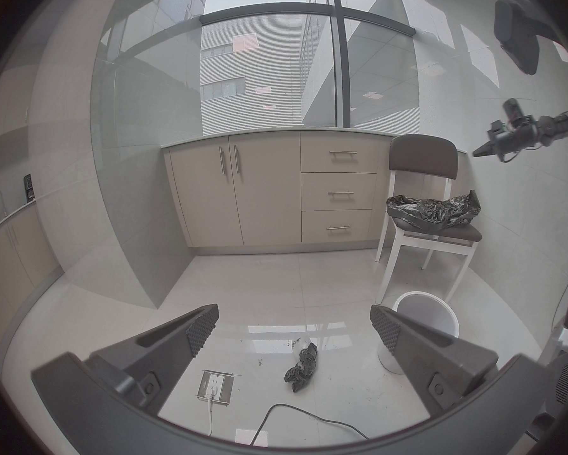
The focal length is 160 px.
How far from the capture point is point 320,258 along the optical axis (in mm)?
1073

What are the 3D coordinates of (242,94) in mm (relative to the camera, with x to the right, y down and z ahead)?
(-349, -1066, 1075)

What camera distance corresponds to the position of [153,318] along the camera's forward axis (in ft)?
2.107

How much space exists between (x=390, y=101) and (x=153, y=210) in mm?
1934

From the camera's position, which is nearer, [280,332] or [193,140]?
[280,332]

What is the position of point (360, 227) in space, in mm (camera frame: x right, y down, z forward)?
(496, 1, 998)

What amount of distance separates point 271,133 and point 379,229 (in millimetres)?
900

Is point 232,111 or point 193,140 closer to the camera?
point 193,140

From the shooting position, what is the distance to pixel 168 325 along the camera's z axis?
6.0cm

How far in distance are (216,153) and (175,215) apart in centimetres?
47.6

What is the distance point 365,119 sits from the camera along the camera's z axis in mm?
1120

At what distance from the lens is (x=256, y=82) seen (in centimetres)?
102.9

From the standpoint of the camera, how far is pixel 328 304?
0.735 meters

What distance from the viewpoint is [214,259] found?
1.109 m

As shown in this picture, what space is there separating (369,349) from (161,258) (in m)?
1.099

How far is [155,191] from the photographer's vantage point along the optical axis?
2.436 feet

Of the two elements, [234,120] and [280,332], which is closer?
[280,332]

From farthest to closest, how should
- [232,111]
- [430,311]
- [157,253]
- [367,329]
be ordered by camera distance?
[232,111] → [157,253] → [367,329] → [430,311]

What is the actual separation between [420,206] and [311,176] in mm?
549

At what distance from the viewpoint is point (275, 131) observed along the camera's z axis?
757 mm

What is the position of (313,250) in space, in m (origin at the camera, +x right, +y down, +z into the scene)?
(0.211, 0.164, 1.138)

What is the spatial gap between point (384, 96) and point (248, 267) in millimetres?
1762

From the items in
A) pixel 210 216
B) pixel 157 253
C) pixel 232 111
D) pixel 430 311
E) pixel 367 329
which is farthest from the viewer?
pixel 232 111
